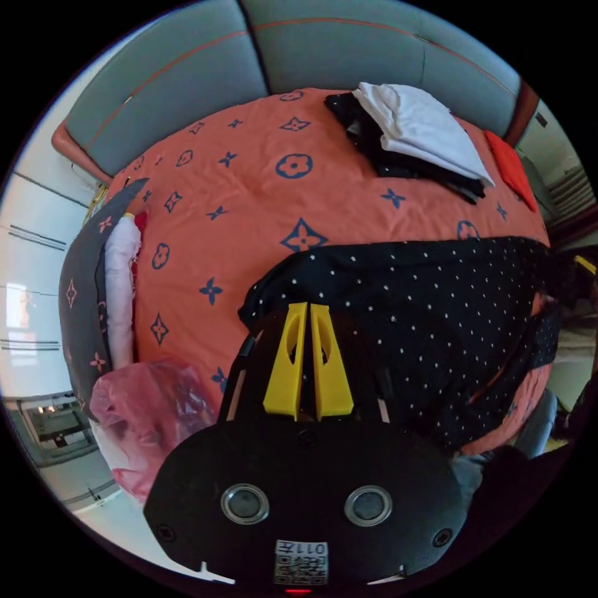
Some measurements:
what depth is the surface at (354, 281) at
8.6 inches
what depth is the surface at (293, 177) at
10.2 inches
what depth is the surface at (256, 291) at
9.1 inches
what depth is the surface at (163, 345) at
11.0 inches
